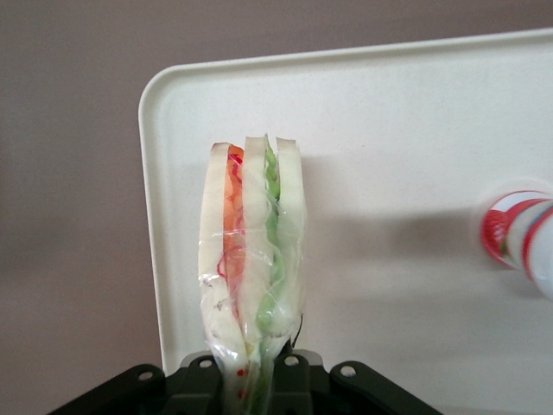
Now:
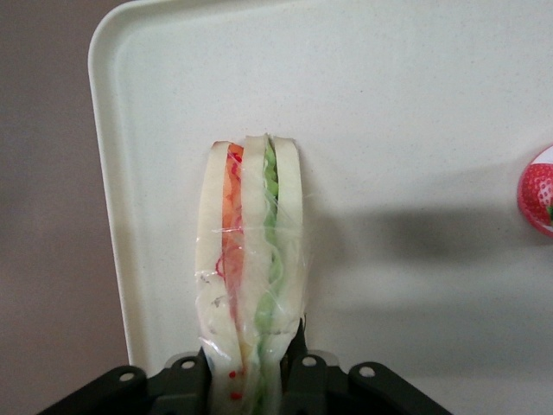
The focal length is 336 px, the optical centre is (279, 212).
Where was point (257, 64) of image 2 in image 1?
[280, 119]
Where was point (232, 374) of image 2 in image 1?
moved
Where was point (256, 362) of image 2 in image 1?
moved
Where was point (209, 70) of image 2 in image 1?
[239, 121]
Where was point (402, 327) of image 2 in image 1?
[390, 332]
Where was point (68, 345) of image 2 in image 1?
[104, 344]
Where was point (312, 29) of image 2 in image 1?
[325, 95]
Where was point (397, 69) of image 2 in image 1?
[392, 130]
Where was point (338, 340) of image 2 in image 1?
[338, 342]
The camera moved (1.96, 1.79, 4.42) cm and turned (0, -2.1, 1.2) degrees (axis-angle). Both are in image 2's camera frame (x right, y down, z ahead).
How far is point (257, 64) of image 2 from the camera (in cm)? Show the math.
In image 1: (280, 119)
Lens distortion: small
With the camera's turn undone = (280, 119) rotated by (0, 2.1, -1.2) degrees = (290, 119)
Shift in y = 119 − 64 = 55 px
Pixels from centre = 119 − 212 = -93 px
Depth = (focal length × move down − pixels from centre × move ahead) / shift = (336 × 1.79 − (-93) × 4.42) / 55 = (601.44 − (-411.06)) / 55 = 1012.5 / 55 = 18.4 cm
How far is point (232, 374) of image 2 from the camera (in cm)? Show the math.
In image 1: it moved, so can't triangulate
Estimated depth ≈ 11.8 cm
